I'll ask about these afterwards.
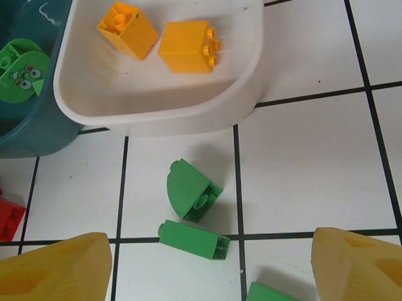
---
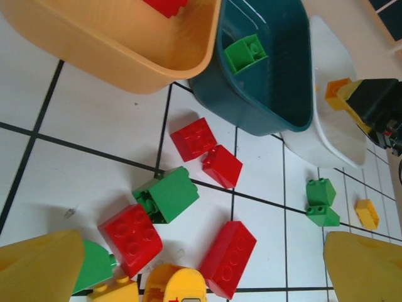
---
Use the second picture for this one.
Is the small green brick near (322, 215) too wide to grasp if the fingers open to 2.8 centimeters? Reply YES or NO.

YES.

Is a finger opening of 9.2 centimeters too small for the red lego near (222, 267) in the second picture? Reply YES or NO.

NO.

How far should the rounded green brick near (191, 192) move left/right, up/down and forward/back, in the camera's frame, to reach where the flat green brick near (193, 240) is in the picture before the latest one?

Right by 0.2 centimeters, down by 2.8 centimeters, back by 1.2 centimeters.

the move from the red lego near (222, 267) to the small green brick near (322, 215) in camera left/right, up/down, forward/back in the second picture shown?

Right by 15.2 centimeters, up by 1.5 centimeters, forward by 12.5 centimeters.

